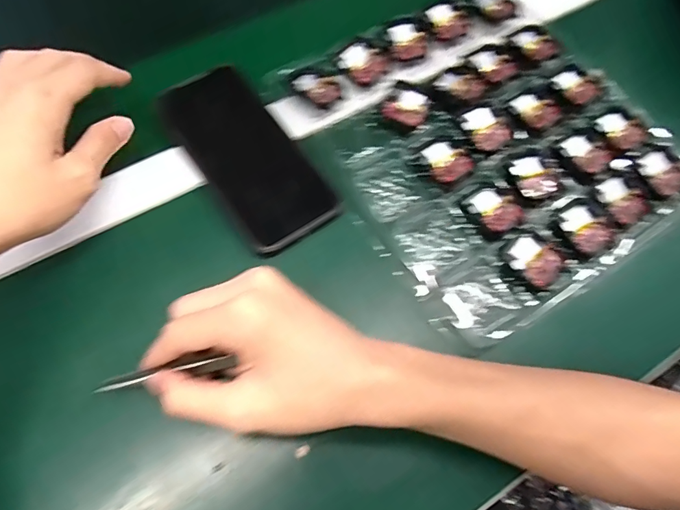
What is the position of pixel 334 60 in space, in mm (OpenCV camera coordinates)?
(-6, -164, 407)

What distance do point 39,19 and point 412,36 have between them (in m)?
0.70

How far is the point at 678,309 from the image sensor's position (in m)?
0.73

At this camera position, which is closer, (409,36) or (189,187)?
(189,187)

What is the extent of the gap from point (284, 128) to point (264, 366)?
21.4 cm

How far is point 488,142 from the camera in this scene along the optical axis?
1.303ft

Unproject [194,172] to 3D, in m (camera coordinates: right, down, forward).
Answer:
(-0.112, -0.062, 0.348)

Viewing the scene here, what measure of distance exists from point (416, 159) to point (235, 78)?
0.16 metres

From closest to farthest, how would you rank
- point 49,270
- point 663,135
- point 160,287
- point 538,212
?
point 49,270
point 160,287
point 538,212
point 663,135

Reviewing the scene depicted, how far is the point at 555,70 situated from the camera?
445 mm

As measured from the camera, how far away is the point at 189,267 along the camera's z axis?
0.34 meters

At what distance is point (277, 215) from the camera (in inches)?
13.10

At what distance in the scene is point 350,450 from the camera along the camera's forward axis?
11.76 inches

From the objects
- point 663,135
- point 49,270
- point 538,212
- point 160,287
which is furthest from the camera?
point 663,135

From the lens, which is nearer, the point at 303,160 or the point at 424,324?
the point at 424,324

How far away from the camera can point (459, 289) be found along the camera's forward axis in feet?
1.10

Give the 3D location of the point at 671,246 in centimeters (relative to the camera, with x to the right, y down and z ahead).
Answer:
(41.8, -0.8, 60.1)

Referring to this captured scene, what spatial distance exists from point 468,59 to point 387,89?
9.0 cm

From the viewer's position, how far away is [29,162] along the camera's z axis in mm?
257

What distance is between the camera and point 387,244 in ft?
1.14

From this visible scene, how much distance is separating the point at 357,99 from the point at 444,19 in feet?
0.41

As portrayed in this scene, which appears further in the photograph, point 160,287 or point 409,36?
point 409,36

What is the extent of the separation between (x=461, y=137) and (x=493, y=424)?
0.24m
